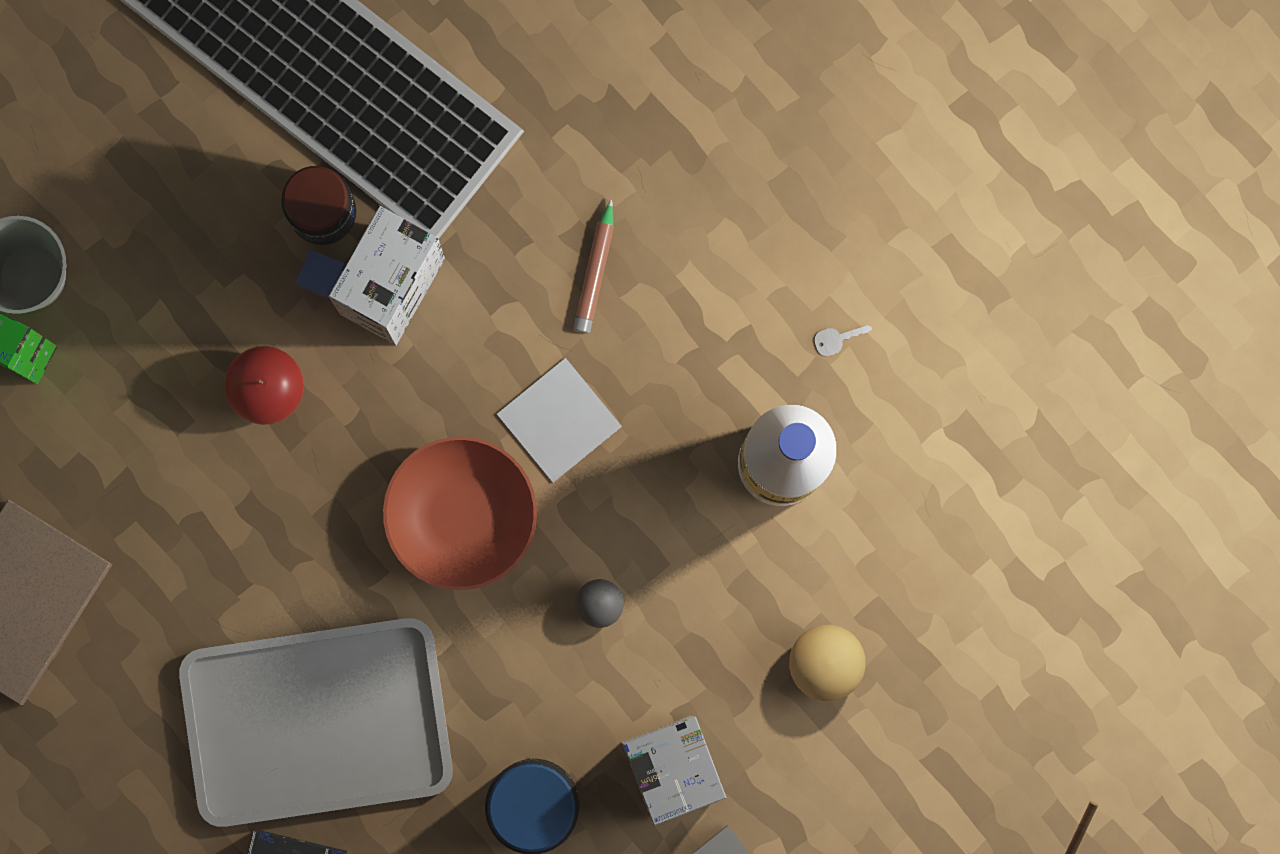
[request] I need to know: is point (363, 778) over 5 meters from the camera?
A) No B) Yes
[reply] A) No
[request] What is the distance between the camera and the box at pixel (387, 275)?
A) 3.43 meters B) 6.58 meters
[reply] A) 3.43 meters
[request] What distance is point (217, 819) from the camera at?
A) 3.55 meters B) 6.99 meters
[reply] A) 3.55 meters
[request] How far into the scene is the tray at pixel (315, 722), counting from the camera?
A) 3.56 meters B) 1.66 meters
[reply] A) 3.56 meters
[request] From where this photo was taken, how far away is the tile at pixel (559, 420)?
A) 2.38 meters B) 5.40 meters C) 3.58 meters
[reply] C) 3.58 meters
